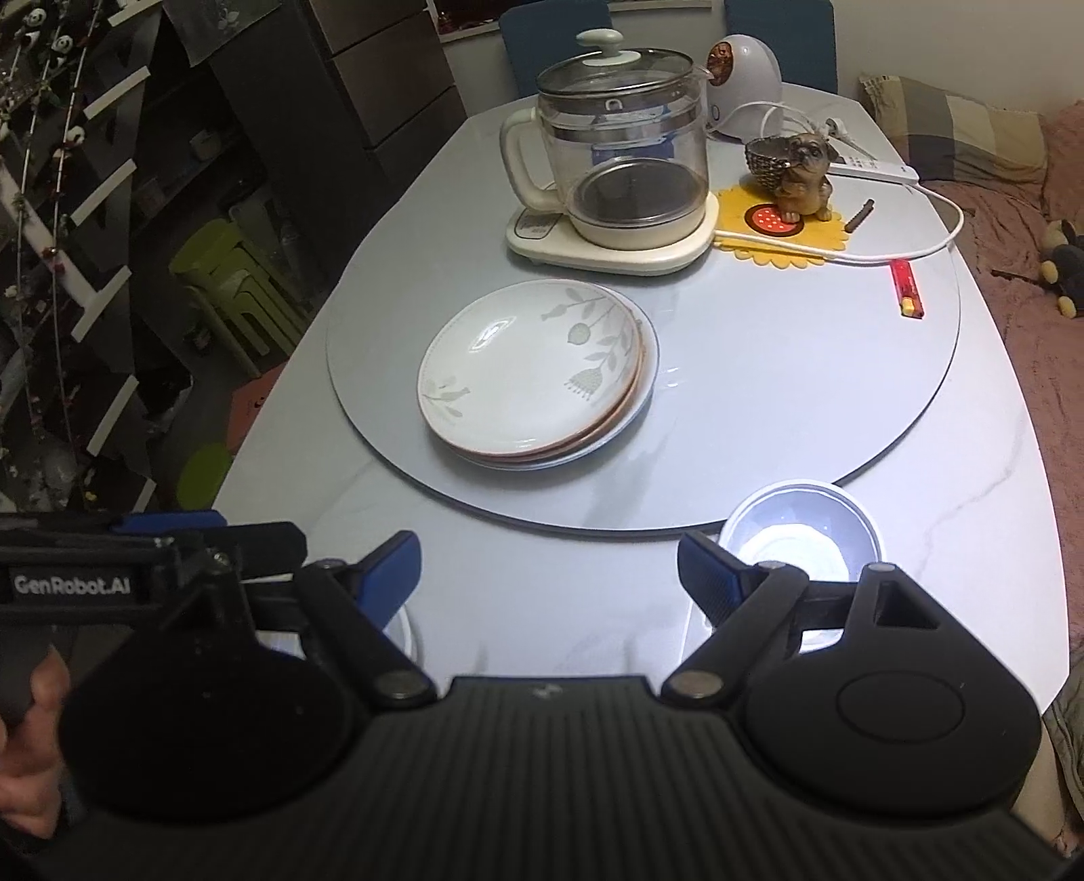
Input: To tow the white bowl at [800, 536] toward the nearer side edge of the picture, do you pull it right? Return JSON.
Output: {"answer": "yes"}
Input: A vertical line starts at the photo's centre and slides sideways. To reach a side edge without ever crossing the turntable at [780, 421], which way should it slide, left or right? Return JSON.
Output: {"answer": "left"}
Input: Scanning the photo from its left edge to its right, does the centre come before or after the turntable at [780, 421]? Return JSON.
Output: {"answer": "before"}
